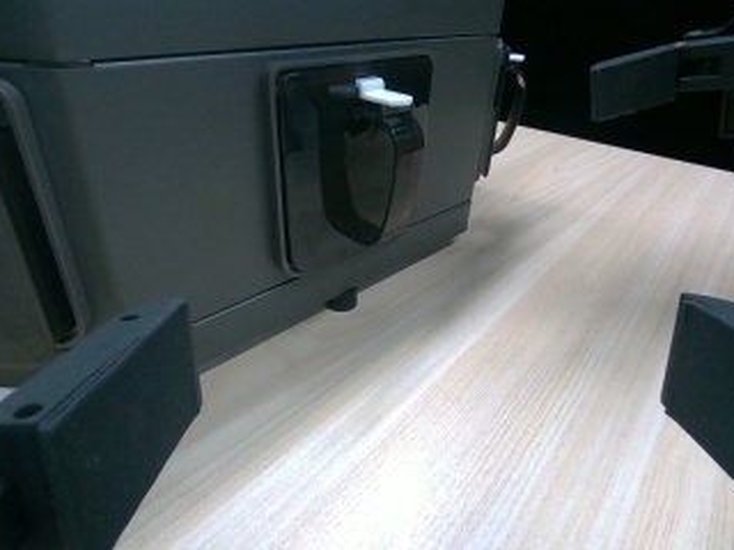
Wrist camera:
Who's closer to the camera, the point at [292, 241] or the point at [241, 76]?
point at [241, 76]
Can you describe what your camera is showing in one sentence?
A dark grey boxy appliance with glossy handles topped by white tabs stands on a light wood-grain table, with black gripper fingers at the edges of the view.
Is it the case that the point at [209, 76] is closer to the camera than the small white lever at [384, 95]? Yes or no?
yes
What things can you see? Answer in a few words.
Dark grey appliance, handles, table, gripper fingers
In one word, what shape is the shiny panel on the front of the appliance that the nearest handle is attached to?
Rectangular
